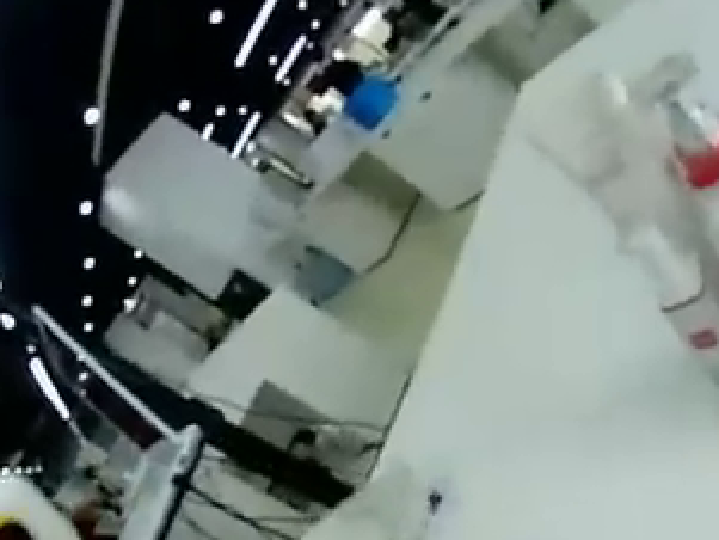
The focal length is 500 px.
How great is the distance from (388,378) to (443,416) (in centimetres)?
180.2

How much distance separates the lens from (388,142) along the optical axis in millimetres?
3053

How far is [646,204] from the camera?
200mm

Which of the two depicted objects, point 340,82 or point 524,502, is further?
point 340,82

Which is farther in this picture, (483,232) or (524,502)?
(483,232)

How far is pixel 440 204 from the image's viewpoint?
10.694 feet

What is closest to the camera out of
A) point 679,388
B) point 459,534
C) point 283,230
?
point 679,388

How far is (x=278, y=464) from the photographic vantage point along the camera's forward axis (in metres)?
0.792

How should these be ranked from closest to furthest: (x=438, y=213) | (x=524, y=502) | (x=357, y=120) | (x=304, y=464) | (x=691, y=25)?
(x=524, y=502) → (x=691, y=25) → (x=304, y=464) → (x=357, y=120) → (x=438, y=213)

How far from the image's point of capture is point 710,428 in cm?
22.7

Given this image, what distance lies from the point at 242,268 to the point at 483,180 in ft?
8.123

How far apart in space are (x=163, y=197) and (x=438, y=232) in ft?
8.776

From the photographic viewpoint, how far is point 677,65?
18.0 cm

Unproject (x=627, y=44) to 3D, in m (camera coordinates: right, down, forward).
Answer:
(0.423, -0.390, 0.671)

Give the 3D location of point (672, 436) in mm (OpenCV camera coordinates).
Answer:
(192, 89, 248)

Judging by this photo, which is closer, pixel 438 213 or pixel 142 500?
pixel 142 500

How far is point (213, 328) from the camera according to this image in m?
5.048

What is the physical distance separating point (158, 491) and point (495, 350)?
42.8cm

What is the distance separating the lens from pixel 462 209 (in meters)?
3.243

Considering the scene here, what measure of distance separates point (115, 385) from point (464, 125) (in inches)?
103.11

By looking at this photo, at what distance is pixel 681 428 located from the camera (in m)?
0.246

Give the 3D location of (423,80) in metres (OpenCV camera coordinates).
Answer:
(0.395, -1.193, 2.940)

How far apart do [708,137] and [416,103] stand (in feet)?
9.072
